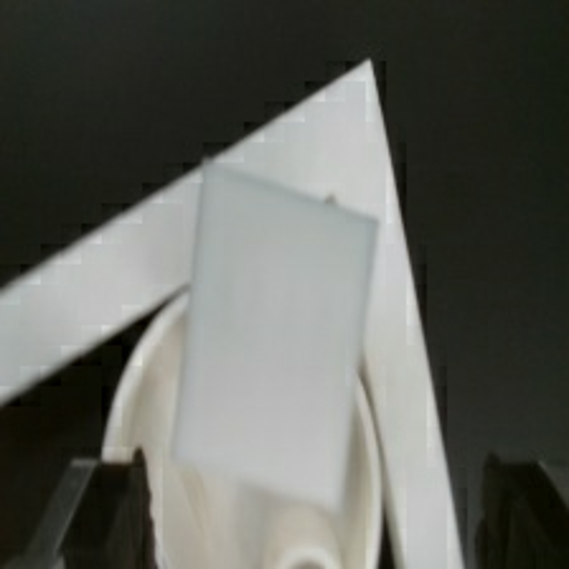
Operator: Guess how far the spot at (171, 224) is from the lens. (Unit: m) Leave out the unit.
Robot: 0.139
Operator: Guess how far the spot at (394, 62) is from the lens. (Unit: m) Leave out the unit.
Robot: 0.169
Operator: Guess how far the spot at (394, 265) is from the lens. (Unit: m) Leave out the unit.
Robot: 0.143
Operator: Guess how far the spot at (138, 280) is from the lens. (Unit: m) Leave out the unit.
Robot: 0.140
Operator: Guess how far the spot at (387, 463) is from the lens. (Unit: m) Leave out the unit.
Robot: 0.148
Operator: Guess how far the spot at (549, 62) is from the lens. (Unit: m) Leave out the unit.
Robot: 0.172
